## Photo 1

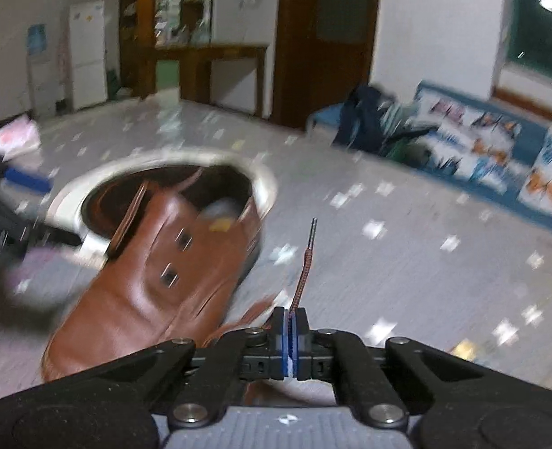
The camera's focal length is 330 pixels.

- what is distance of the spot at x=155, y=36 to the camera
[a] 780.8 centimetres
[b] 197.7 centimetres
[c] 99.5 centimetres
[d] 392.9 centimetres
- d
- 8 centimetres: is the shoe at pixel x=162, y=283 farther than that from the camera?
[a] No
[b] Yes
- b
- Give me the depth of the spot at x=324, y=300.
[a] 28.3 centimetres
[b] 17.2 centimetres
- a
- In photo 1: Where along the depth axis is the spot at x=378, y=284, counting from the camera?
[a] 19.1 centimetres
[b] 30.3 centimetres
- b
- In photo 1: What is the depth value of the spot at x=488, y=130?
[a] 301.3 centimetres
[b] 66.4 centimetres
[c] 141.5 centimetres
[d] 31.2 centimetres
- c
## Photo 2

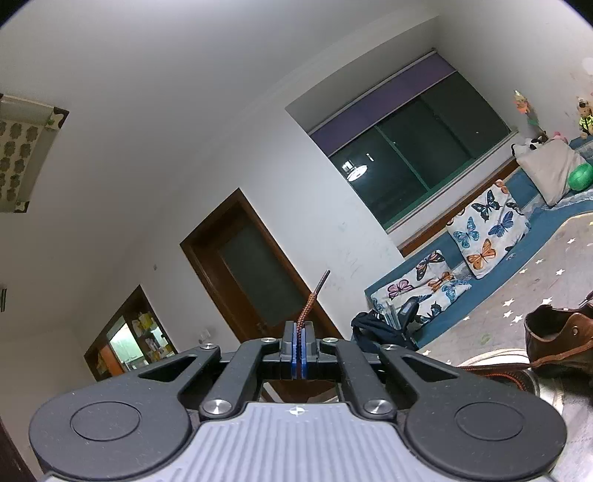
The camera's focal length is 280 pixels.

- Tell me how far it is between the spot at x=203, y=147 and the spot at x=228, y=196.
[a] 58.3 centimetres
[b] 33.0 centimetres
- a
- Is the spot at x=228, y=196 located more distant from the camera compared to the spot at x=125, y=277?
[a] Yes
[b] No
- b
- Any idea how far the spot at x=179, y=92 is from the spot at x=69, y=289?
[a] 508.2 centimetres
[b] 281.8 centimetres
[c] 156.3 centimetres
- b
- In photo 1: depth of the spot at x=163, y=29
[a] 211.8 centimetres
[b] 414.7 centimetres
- b
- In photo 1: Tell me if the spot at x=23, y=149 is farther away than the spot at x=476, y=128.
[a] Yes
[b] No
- b
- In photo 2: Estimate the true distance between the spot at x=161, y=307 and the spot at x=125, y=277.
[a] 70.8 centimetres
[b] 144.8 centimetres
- a
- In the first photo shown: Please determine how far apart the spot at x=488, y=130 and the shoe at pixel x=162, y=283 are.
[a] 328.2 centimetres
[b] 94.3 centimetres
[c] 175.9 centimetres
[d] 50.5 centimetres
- c
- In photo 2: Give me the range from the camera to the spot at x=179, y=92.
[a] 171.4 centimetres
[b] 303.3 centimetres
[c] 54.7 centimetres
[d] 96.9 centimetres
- a
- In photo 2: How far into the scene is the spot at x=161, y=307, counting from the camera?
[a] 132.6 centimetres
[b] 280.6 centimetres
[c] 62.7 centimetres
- b
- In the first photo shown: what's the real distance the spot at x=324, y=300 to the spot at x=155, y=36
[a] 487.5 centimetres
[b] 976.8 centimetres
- a
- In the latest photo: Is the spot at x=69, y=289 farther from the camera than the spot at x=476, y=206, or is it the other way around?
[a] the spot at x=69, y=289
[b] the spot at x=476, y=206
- a
